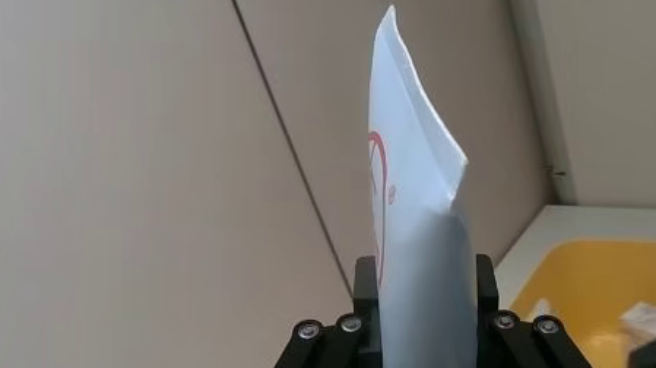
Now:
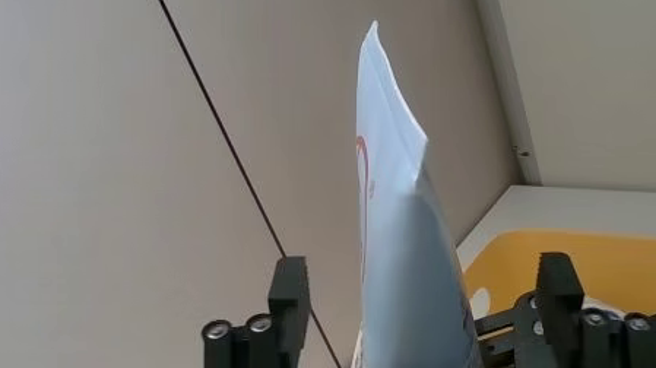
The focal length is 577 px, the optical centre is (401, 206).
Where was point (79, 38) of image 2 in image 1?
[159, 35]
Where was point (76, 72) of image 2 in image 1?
[155, 68]
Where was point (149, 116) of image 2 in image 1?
[220, 116]
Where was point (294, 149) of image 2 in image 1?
[350, 158]
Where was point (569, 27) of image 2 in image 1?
[610, 45]
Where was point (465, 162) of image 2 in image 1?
[504, 180]
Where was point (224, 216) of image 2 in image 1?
[285, 222]
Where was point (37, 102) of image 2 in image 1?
[117, 97]
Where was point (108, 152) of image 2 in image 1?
[181, 151]
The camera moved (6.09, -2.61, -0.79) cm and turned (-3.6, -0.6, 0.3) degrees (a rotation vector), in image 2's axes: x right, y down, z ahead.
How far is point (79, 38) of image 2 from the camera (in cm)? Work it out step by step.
Match in image 1: (159, 35)
Lens distortion: small
Corrected for the turn = (159, 35) rotated by (3.6, 0.6, -0.3) degrees = (160, -3)
Shift in x = 160 - 79 = 81 px
Pixels from centre = 160 - 401 = -241 px
Depth = (focal length · move right - pixels from centre · move ahead) / shift = (577 · 6.09 - (-241) · (-0.79)) / 81 = (3513.93 - 190.39) / 81 = 3323.54 / 81 = 41.0 cm
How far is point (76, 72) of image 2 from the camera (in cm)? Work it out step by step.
Match in image 1: (155, 68)
Lens distortion: small
Corrected for the turn = (155, 68) rotated by (3.6, 0.6, -0.3) degrees = (157, 31)
Shift in x = 157 - 76 = 81 px
Pixels from centre = 157 - 401 = -244 px
Depth = (focal length · move right - pixels from centre · move ahead) / shift = (577 · 6.09 - (-244) · (-0.79)) / 81 = (3513.93 - 192.76) / 81 = 3321.17 / 81 = 41.0 cm
